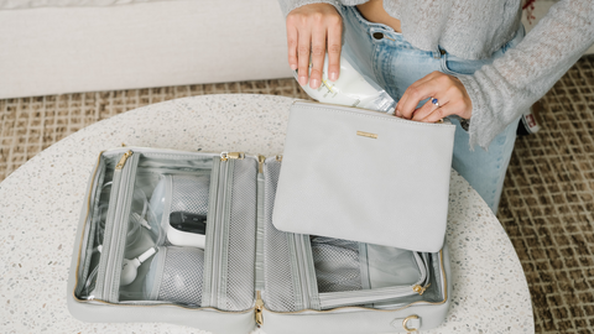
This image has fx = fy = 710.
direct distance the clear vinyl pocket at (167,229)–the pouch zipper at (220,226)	8.1cm
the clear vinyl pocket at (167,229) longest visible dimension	21.8cm
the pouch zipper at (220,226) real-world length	22.2cm
